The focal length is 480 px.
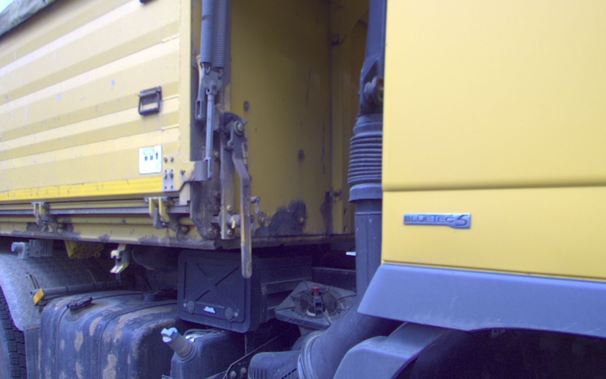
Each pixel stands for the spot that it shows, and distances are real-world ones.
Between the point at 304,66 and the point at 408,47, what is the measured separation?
0.87 metres

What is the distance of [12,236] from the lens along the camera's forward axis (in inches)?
116

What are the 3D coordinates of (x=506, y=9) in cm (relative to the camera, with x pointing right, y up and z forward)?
(50, 43, 125)

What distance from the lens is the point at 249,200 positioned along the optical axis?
1.55 meters

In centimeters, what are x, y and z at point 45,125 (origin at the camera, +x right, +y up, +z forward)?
(-101, 25, 184)

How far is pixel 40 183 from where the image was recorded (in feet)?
7.05

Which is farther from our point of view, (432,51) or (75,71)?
(75,71)

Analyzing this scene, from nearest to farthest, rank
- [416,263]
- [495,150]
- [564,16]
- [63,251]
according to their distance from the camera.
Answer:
[564,16], [495,150], [416,263], [63,251]

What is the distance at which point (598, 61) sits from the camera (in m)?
1.10

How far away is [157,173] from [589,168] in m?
1.50

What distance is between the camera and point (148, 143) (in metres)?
2.00

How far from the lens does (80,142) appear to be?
1.69 m

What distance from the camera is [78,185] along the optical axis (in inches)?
86.4

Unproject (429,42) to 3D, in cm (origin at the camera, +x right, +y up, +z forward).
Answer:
(35, 40, 140)

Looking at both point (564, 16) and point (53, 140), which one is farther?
point (53, 140)

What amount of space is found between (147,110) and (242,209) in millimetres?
700

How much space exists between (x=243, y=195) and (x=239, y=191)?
51 millimetres

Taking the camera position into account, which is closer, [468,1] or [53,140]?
[468,1]

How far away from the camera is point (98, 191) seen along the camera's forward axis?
82.4 inches

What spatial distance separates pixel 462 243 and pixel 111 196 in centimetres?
191

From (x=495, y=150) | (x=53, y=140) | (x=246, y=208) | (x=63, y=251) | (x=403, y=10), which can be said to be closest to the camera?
(x=495, y=150)

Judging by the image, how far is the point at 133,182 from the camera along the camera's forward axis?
1978 mm

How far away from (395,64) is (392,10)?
140 millimetres
